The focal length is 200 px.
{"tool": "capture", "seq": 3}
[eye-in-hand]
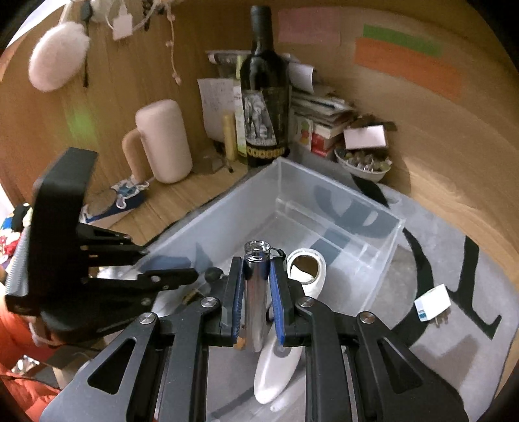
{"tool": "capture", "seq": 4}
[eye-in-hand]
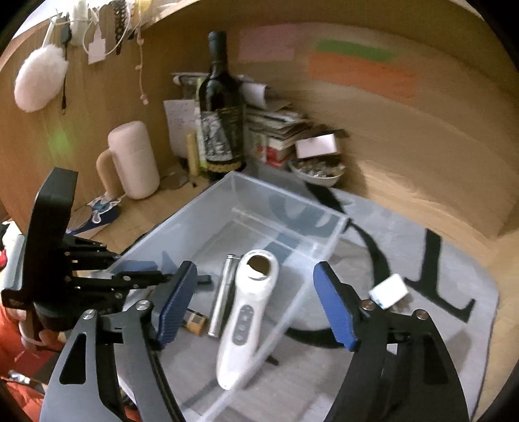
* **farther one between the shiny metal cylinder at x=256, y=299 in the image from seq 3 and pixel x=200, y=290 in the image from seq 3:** pixel x=200, y=290 in the image from seq 3
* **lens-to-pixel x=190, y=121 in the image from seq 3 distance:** 38.0cm
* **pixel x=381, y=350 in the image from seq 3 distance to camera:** 4.9cm
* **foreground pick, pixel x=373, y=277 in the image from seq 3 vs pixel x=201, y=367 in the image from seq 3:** pixel x=201, y=367 in the image from seq 3
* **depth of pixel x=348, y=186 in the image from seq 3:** 29.3cm
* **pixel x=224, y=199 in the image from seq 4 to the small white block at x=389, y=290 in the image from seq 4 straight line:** 24.4cm
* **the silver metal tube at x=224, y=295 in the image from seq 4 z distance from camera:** 20.1cm
